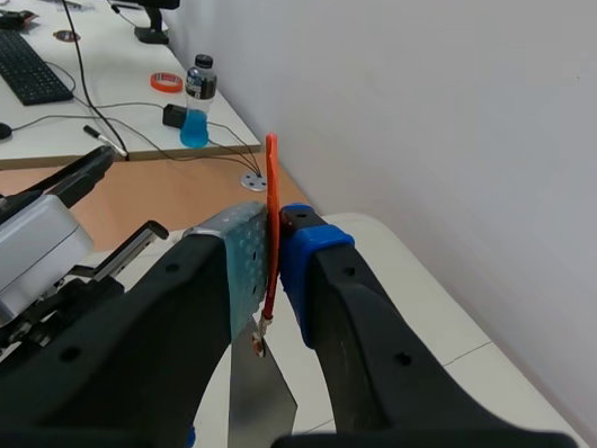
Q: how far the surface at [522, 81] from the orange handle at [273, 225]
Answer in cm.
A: 60.2 centimetres
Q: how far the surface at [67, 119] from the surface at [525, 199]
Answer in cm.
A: 97.3 centimetres
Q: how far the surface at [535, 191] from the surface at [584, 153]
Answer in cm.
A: 8.2 centimetres
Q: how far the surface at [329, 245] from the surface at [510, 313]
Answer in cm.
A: 66.2 centimetres
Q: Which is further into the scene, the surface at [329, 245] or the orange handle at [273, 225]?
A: the orange handle at [273, 225]
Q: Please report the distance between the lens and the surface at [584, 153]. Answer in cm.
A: 54.3 centimetres
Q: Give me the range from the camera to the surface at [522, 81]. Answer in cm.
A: 59.3 centimetres
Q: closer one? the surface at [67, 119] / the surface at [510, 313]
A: the surface at [510, 313]
